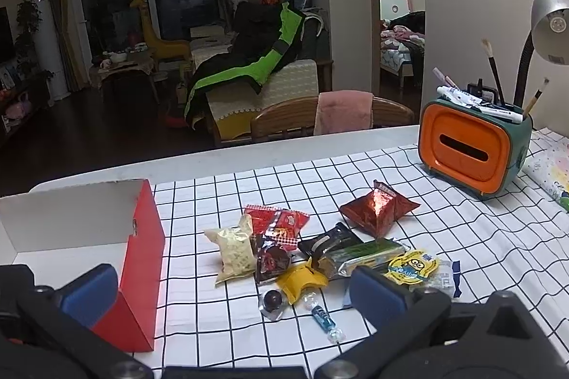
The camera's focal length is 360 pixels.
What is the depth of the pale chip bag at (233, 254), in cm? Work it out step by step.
Real span: about 6.6 cm
Edges: (228, 227), (239, 278)
Apparent span = sqrt((239 - 228)^2 + (278 - 227)^2) = 52 px
Depth = focal length * real span / apparent span = 360 * 6.6 / 52 = 45.7 cm
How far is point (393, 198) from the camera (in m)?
0.477
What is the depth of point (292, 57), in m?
2.051
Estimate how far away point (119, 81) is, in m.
3.770
